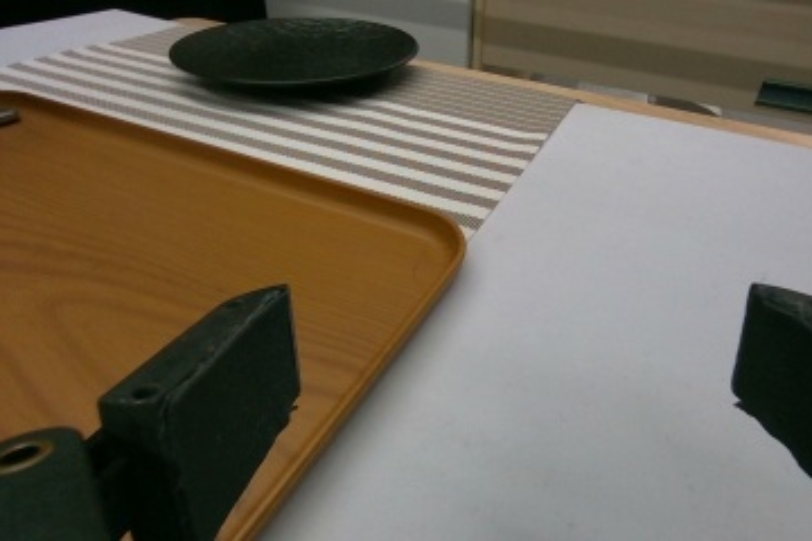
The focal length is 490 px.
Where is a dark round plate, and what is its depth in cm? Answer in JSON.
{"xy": [278, 52], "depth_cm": 45.6}
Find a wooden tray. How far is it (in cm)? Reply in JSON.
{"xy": [152, 224], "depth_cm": 24.1}
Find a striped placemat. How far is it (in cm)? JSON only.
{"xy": [431, 140], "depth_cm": 34.1}
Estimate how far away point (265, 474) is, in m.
0.145
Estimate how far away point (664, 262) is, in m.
0.247
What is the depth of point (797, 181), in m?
0.323
